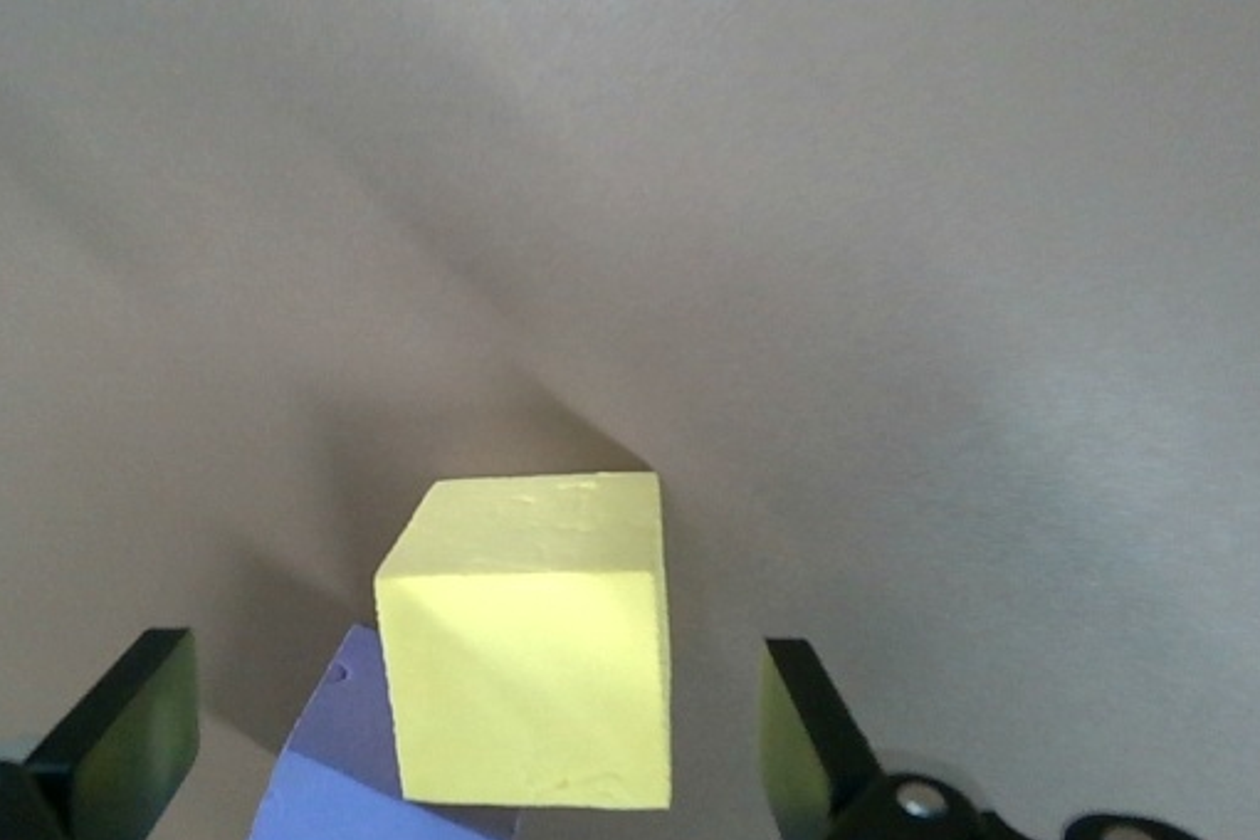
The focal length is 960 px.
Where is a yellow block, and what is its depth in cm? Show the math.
Position in the image: (522, 599)
Endpoints: (519, 479), (526, 805)
Size in the image = √((526 − 519)² + (805 − 479)²) = 326 px
Real size ≈ 7.8 cm
Depth = focal length × real size ÷ size in the image = 960 × 7.8 ÷ 326 = 23.0 cm
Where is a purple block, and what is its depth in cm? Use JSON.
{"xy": [337, 838], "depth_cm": 22.9}
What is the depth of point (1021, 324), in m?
0.24
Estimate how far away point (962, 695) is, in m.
0.27
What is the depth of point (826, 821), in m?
0.11
